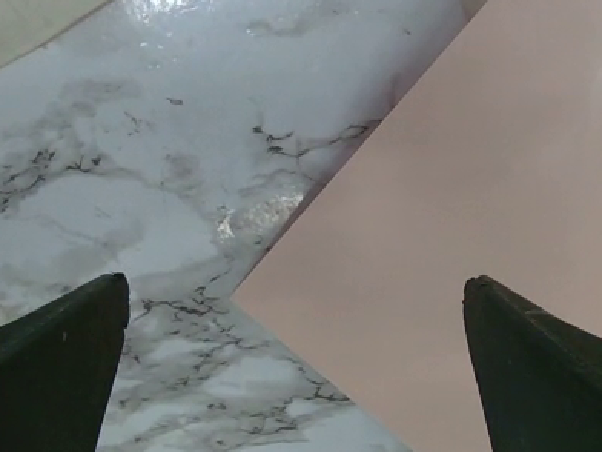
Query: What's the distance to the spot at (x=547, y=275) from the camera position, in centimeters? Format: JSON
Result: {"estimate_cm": 24.9}
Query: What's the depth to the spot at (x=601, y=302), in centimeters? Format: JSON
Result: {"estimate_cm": 25.2}
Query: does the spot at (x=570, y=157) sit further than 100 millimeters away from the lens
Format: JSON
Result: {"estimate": true}
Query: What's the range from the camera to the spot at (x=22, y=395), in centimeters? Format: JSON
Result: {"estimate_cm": 9.9}
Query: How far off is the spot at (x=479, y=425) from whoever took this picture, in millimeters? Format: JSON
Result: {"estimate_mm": 277}
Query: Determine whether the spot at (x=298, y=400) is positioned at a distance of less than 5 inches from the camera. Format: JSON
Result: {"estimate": false}
